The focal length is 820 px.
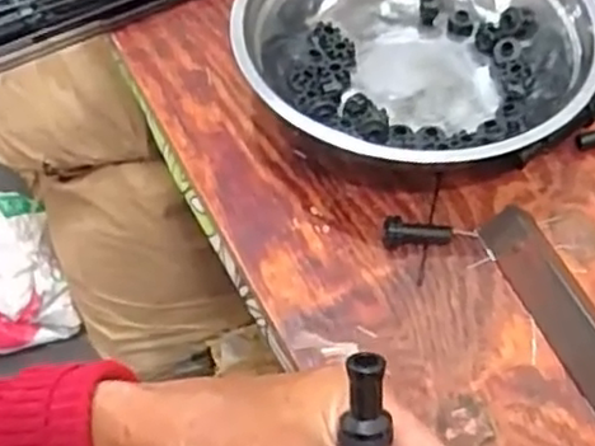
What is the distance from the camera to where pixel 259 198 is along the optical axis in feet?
1.60

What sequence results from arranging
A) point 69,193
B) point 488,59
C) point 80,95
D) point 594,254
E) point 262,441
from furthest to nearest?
1. point 69,193
2. point 80,95
3. point 488,59
4. point 594,254
5. point 262,441

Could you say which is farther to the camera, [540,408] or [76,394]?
[540,408]

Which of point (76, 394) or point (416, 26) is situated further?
point (416, 26)

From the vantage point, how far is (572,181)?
491 millimetres

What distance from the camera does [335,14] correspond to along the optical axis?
57.2 centimetres

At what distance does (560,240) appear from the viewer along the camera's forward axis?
1.526 ft

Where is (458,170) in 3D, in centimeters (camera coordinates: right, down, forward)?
(9.9, -3.2, 49.4)

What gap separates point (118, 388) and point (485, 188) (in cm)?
27.0

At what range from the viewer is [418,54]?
0.56 m

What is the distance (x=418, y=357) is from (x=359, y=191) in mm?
114

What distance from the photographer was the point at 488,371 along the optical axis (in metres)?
0.42

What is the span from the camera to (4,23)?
1.810ft

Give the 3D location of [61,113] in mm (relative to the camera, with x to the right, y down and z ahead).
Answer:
(-276, -129, 989)

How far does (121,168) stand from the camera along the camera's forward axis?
0.98 meters

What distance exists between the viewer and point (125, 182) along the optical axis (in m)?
0.99

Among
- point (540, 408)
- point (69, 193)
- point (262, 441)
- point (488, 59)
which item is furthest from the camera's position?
point (69, 193)

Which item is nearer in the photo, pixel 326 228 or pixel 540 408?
pixel 540 408

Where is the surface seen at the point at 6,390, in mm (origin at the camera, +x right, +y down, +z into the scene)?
(-107, 62, 314)

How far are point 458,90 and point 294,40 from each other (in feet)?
0.39

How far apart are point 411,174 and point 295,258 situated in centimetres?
9.2

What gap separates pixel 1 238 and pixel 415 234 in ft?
3.21

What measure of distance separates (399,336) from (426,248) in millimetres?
59
